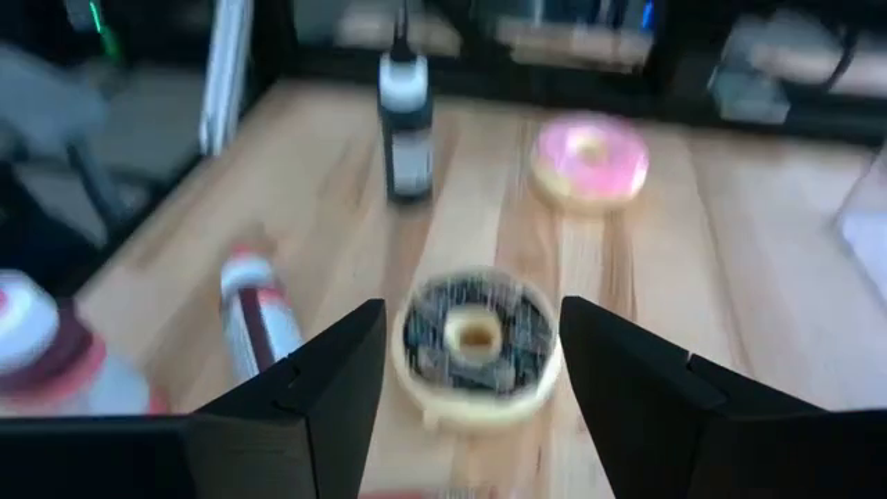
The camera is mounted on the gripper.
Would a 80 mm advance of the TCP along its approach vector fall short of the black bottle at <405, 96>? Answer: Yes
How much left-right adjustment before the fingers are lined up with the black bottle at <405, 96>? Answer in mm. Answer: Left by 32 mm
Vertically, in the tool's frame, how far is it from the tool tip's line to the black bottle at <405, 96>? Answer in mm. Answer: Up by 45 mm
